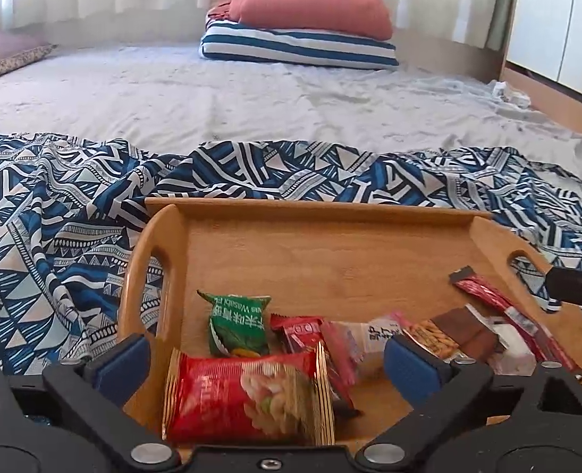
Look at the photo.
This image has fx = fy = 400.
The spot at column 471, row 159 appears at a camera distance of 24.1 in.
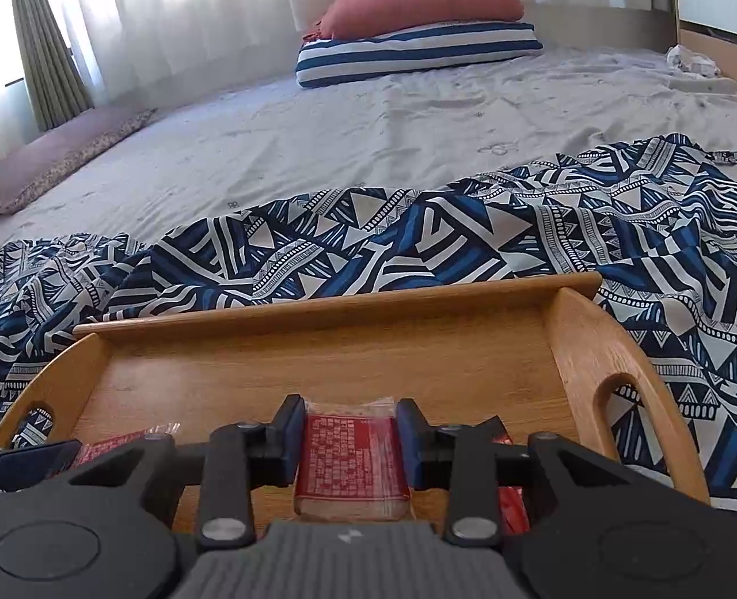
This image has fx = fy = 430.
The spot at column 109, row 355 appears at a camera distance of 10.8 in.
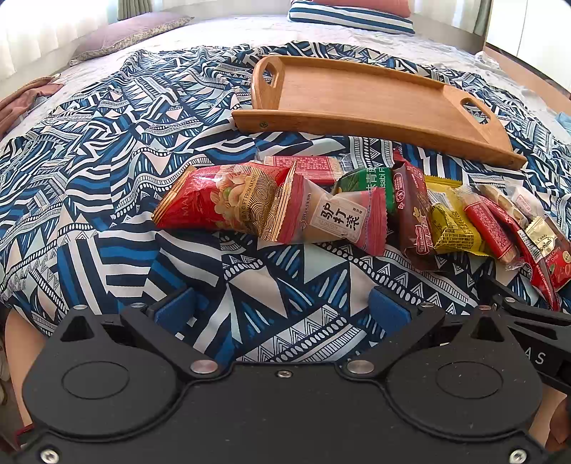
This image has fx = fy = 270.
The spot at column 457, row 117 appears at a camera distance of 12.9 in.
